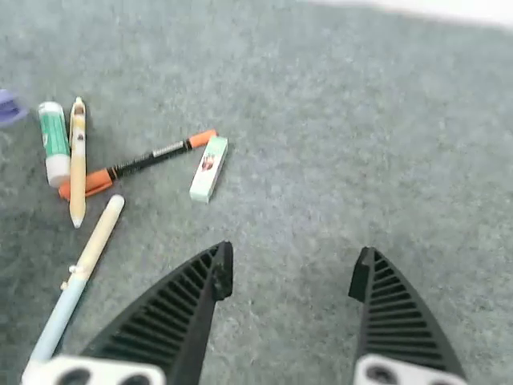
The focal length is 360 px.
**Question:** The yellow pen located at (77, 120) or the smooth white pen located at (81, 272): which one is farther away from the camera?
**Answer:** the yellow pen

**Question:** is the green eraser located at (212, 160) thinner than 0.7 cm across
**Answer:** nope

